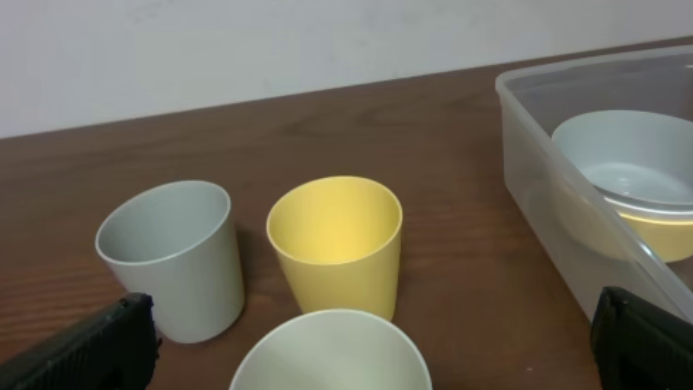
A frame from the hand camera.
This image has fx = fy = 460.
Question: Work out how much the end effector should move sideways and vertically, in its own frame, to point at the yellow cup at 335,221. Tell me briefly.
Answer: Move the gripper 0.7in left and 3.9in down.

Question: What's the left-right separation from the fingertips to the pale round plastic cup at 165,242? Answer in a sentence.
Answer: Laterally, the pale round plastic cup at 165,242 lies away from the gripper tips by 5.2in left.

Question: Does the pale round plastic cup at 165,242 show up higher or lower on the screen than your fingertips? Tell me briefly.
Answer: In the camera image, the pale round plastic cup at 165,242 appears higher than the fingertips.

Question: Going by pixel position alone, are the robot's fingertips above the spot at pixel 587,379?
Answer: Yes.

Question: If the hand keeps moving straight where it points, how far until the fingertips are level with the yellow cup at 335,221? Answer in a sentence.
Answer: Along the tool axis, the yellow cup at 335,221 sits beyond the tool tip by 7.0in.

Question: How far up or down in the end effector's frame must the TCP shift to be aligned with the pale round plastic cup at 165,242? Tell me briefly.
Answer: Move 4.6in down.

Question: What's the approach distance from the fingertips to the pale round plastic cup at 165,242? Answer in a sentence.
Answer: The approach-axis offset between the TCP and the pale round plastic cup at 165,242 is 7.0in.

